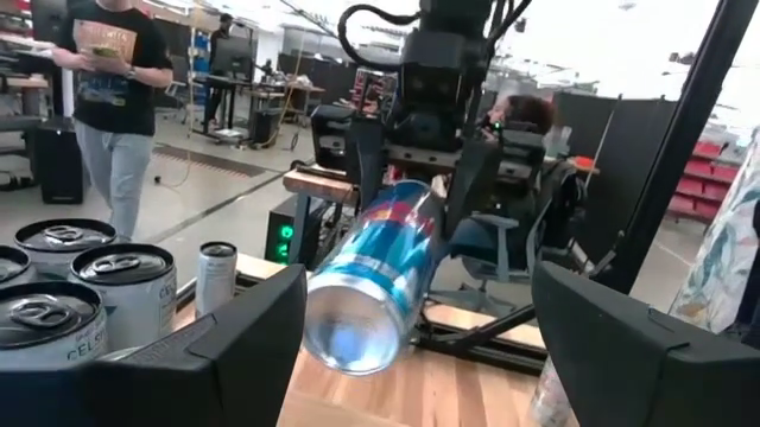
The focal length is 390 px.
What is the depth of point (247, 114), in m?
5.805
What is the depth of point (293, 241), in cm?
206.3
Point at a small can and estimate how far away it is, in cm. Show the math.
Position in the image: (216, 275)
Opposite edges: (196, 278), (235, 281)
Size in pixels = sqrt((235 - 196)^2 + (281 - 278)^2) = 39 px
True size ≈ 5.7 cm
Depth = focal length * true size / size in pixels = 390 * 5.7 / 39 = 57.0 cm
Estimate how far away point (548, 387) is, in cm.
58.4
